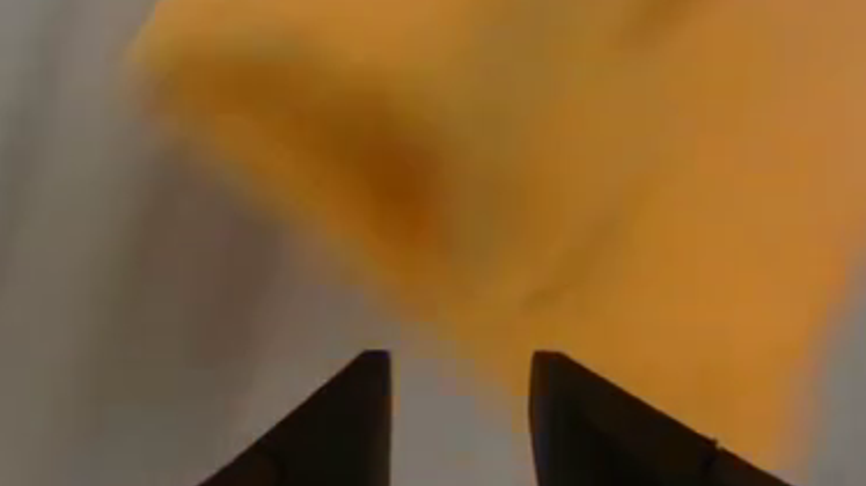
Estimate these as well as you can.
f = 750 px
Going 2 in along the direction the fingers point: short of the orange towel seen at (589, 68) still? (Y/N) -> Y
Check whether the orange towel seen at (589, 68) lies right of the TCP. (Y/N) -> Y
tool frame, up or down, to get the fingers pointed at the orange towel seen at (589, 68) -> up
